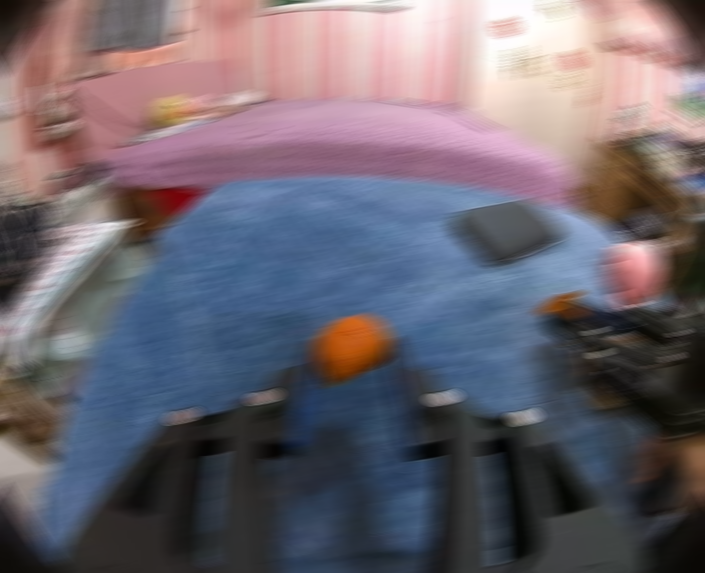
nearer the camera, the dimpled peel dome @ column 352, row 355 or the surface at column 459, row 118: the dimpled peel dome @ column 352, row 355
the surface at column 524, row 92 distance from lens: 1.536 meters
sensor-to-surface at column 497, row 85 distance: 1.549 meters
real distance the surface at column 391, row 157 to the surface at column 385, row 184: 0.539 meters
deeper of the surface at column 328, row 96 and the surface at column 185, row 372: the surface at column 328, row 96
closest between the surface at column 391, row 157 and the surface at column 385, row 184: the surface at column 385, row 184
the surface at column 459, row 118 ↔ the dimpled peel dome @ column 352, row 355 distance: 1.640 meters
